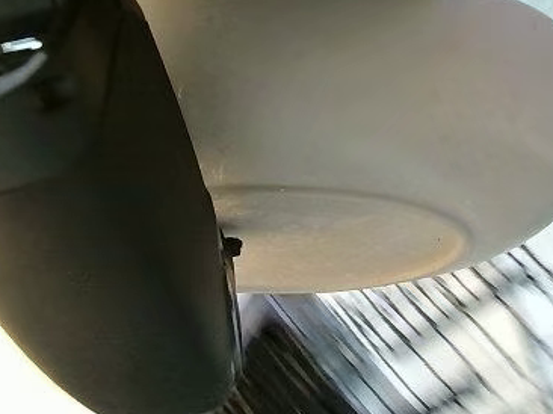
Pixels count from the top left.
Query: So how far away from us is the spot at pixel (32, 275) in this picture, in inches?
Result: 2.4 inches.
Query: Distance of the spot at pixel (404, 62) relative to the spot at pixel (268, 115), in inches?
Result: 1.0 inches.
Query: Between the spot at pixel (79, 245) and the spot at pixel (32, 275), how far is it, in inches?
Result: 0.3 inches.
